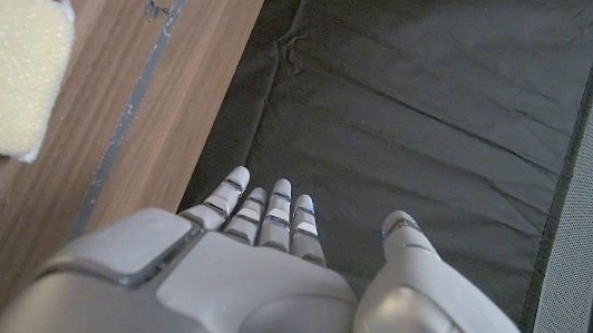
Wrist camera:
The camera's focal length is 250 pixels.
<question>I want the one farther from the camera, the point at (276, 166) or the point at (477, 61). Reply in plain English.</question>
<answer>That's the point at (477, 61).</answer>
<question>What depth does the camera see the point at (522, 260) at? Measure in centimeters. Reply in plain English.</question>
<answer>Somewhere near 60.0 cm.</answer>
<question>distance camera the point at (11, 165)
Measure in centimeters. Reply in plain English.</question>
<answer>Around 14.0 cm.</answer>
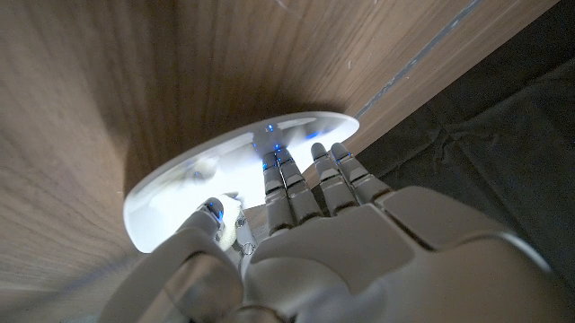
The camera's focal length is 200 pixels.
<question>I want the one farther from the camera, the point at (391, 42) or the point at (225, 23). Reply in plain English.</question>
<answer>That's the point at (391, 42).</answer>
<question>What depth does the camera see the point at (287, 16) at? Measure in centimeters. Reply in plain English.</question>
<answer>Somewhere near 7.4 cm.</answer>
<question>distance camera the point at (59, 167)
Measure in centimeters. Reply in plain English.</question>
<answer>Around 8.1 cm.</answer>
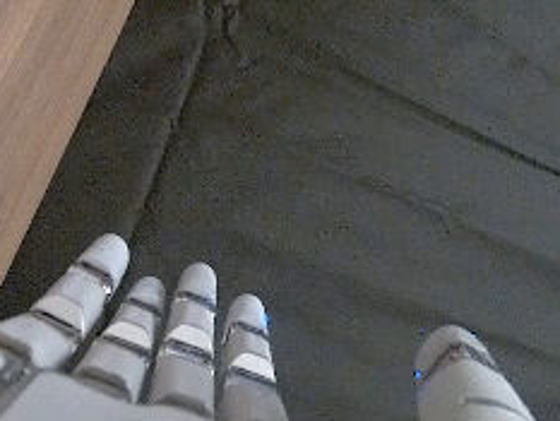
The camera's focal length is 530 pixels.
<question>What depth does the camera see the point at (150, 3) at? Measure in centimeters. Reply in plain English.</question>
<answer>Somewhere near 52.4 cm.</answer>
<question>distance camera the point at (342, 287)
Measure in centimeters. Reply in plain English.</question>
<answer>Around 52.0 cm.</answer>
